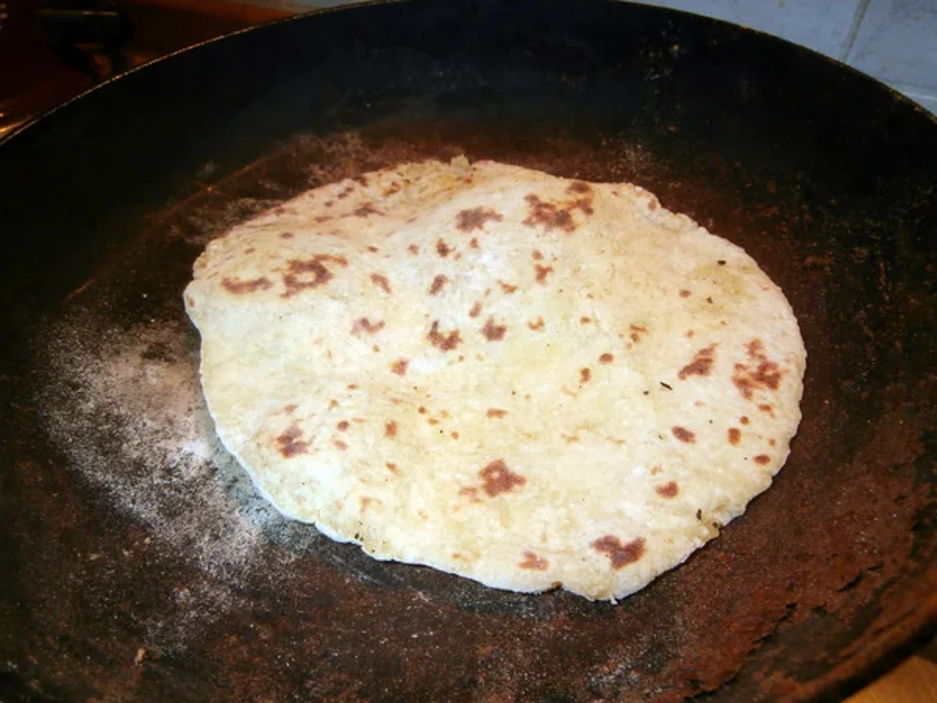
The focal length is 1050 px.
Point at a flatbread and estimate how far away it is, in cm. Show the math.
Location: (498, 371)
Edges: (189, 314), (798, 417)
Apparent size = sqrt((798 - 189)**2 + (417 - 314)**2) = 618 px
True size ~ 19.0 cm
Distance from the camera = focal length * true size / apparent size = 1050 * 19.0 / 618 = 32.3 cm
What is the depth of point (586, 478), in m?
0.30
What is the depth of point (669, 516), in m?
0.29
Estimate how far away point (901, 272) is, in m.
0.34
